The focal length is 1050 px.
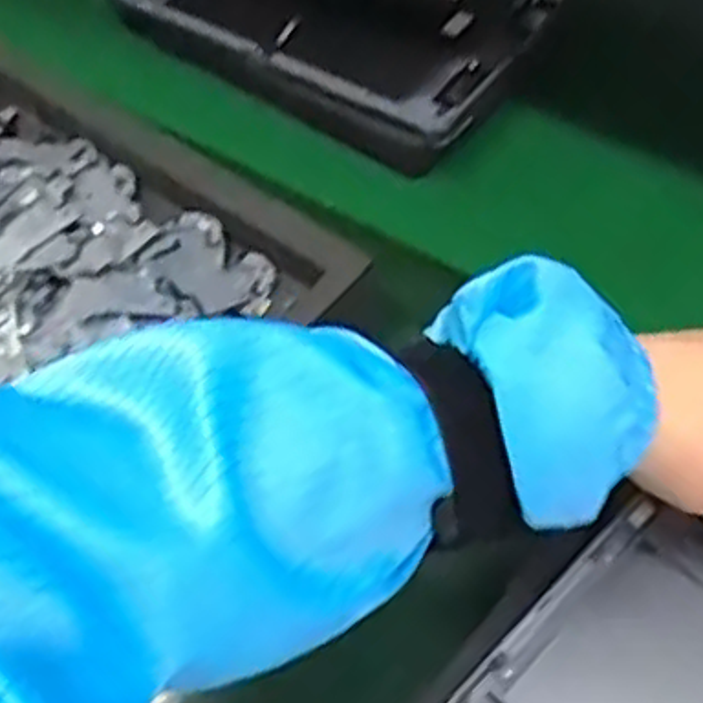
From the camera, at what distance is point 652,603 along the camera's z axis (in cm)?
39.0

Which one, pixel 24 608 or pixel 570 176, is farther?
pixel 570 176

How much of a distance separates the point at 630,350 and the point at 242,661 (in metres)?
0.151

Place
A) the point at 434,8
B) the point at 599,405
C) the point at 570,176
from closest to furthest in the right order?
the point at 599,405 < the point at 570,176 < the point at 434,8

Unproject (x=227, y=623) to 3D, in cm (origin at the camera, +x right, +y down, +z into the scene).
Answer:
(-3.3, 7.2, 27.5)

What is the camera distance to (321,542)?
30.6 cm

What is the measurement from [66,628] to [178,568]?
3.3cm

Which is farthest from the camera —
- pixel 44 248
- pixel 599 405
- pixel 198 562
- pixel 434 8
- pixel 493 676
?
pixel 434 8

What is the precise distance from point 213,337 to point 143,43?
0.389 meters

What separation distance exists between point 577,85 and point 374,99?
0.740 feet

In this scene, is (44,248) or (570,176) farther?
(570,176)

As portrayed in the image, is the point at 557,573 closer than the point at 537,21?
Yes

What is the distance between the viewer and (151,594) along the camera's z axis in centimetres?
26.4

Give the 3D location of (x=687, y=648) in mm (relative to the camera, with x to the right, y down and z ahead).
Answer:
(125, 111, 379)

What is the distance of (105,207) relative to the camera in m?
0.537

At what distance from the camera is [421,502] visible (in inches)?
12.46

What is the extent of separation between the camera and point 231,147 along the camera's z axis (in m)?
0.605

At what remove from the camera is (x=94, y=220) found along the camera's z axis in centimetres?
52.9

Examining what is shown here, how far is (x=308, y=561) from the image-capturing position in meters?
0.305

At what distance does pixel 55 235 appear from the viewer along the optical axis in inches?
20.80

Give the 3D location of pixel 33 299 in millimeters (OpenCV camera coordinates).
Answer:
(-150, -24, 506)

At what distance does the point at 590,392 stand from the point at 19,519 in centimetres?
16.5

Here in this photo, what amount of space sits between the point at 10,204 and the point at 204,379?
287mm
